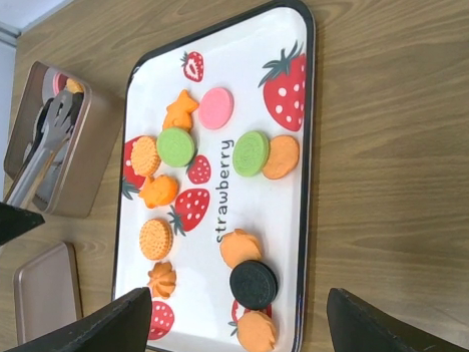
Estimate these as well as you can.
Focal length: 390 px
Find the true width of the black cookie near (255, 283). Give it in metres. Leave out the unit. 0.046
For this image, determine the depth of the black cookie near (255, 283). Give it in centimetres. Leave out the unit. 35.3
